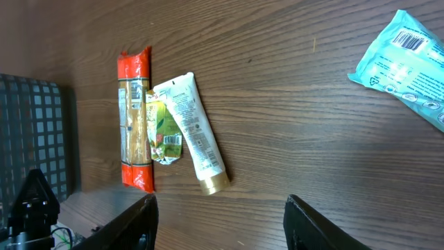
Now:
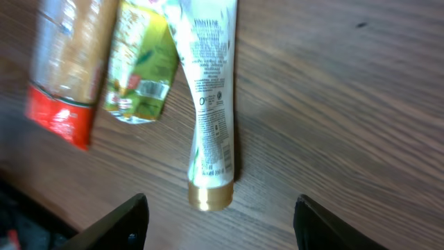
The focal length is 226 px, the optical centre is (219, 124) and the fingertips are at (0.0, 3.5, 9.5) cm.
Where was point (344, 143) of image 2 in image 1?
[275, 123]
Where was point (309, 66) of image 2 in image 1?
[237, 91]
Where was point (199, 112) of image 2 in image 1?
[185, 136]
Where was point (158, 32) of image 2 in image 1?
[163, 109]
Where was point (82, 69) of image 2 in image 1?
[140, 144]
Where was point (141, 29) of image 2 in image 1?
[155, 111]
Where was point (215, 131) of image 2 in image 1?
[198, 144]
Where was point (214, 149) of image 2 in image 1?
[200, 154]
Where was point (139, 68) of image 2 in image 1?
[159, 129]
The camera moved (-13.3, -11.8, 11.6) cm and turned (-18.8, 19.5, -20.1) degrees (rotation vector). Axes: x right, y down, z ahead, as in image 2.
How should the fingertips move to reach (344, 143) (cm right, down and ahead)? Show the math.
In image 1: (275, 123)
Lens distortion: small
Corrected for the turn = (275, 123) rotated by (18.8, -19.5, 20.1) degrees = (209, 54)
Disparity in x = 209 − 344 = -135 px
Pixels from centre = 209 − 219 = -10 px
Depth = (focal length × move right − pixels from centre × move ahead) / disparity = (226 × (-13.3) − (-10) × 11.6) / (-135) = (-3005.8 − (-116)) / (-135) = -2889.8 / (-135) = 21.4 cm
Right of the camera = (x − centre x) × depth / focal length = (344 − 219) × 21.4 / 226 = 11.8 cm
Down from the camera = (y − centre y) × depth / focal length = (143 − 124) × 21.4 / 226 = 1.8 cm
From the fingertips = (right, down, depth) − fingertips = (11.8, 1.8, 21.4) − (0.0, 3.5, 9.5) = (11.8, -1.7, 11.9) cm
Between the fingers? no
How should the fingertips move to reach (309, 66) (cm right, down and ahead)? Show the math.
In image 1: (237, 91)
Lens distortion: small
Corrected for the turn = (237, 91) rotated by (18.8, -19.5, 20.1) degrees = (184, 3)
Disparity in x = 184 − 309 = -125 px
Pixels from centre = 184 − 219 = -35 px
Depth = (focal length × move right − pixels from centre × move ahead) / disparity = (226 × (-13.3) − (-35) × 11.6) / (-125) = (-3005.8 − (-406)) / (-125) = -2599.8 / (-125) = 20.8 cm
Right of the camera = (x − centre x) × depth / focal length = (309 − 219) × 20.8 / 226 = 8.3 cm
Down from the camera = (y − centre y) × depth / focal length = (66 − 124) × 20.8 / 226 = -5.3 cm
From the fingertips = (right, down, depth) − fingertips = (8.3, -5.3, 20.8) − (0.0, 3.5, 9.5) = (8.3, -8.8, 11.3) cm
Between the fingers? no
